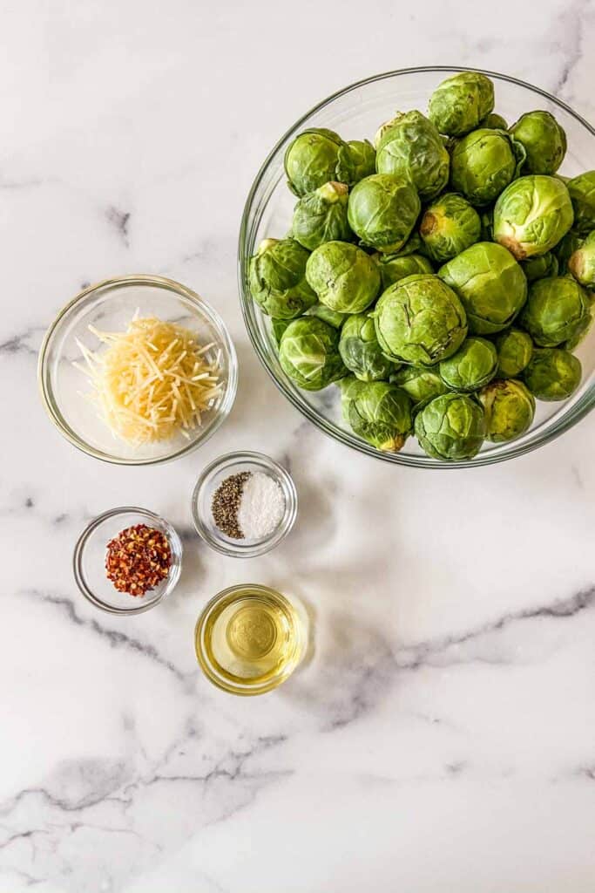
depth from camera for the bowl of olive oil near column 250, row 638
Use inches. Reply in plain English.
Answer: The bowl of olive oil near column 250, row 638 has a depth from the camera of 27.8 inches.
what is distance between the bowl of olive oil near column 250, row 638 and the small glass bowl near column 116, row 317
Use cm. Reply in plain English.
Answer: Measured in 3D, the distance from the bowl of olive oil near column 250, row 638 to the small glass bowl near column 116, row 317 is 20.0 centimetres.
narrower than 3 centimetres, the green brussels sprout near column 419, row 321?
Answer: nope
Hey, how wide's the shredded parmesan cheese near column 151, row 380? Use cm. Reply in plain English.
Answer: The span of the shredded parmesan cheese near column 151, row 380 from edge to edge is 8.1 centimetres.
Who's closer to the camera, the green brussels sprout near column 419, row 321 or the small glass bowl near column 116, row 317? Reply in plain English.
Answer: Comparing the green brussels sprout near column 419, row 321 and the small glass bowl near column 116, row 317, the smaller distance from the camera belongs to the green brussels sprout.
